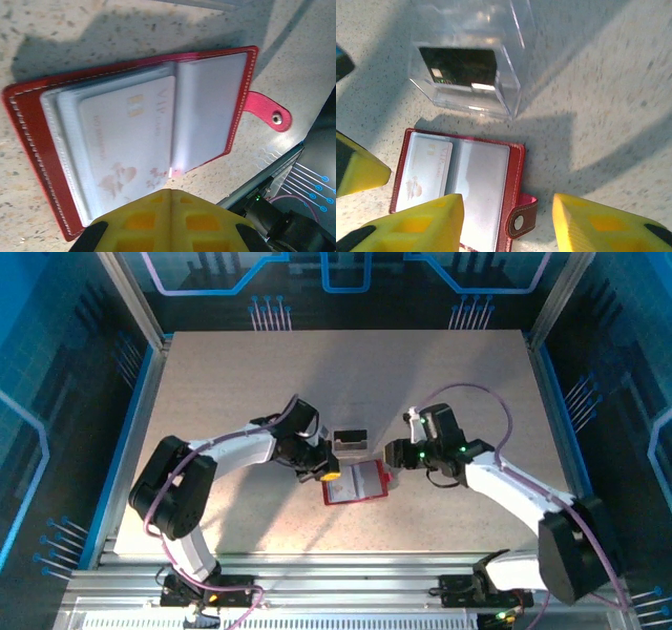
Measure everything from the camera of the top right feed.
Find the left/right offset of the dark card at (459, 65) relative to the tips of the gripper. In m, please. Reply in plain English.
Seen from the wrist camera, the dark card at (459, 65) is offset from the fingertips by 0.042 m left.

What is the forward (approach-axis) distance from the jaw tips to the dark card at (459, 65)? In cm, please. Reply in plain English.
Only counting the approach direction, the dark card at (459, 65) is forward of the fingertip plane by 11.8 cm.

